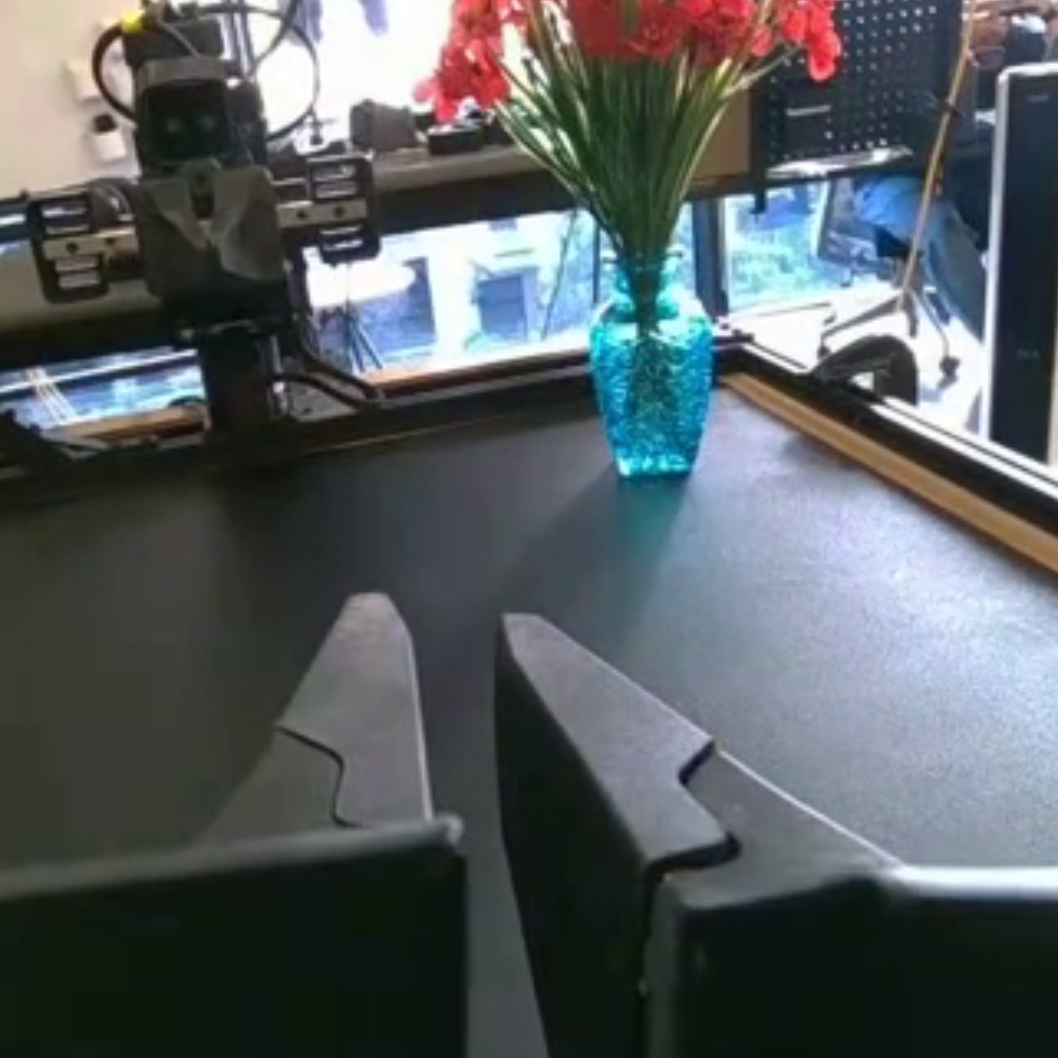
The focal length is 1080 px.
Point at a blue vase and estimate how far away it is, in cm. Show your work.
Pixel: (647, 337)
Edges: (591, 365), (710, 365)
Apparent size = 710 - 591 = 119 px
Real size ~ 6.8 cm
Distance from the camera = focal length * real size / apparent size = 1080 * 6.8 / 119 = 61.7 cm
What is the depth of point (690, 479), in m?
0.625
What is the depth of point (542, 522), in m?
0.591
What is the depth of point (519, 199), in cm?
115.0
